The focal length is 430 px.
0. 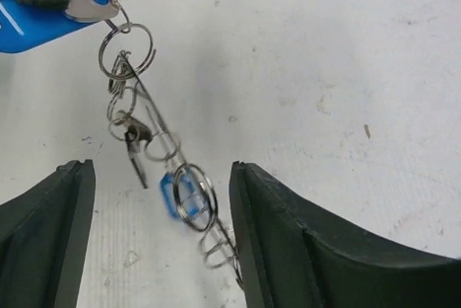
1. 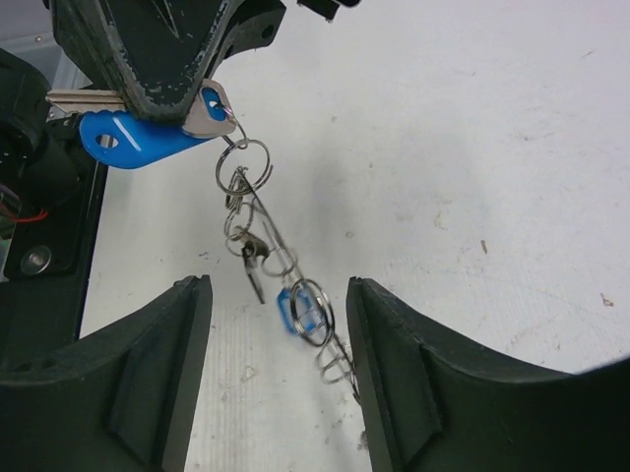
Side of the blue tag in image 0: left.
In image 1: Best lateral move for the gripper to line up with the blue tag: left.
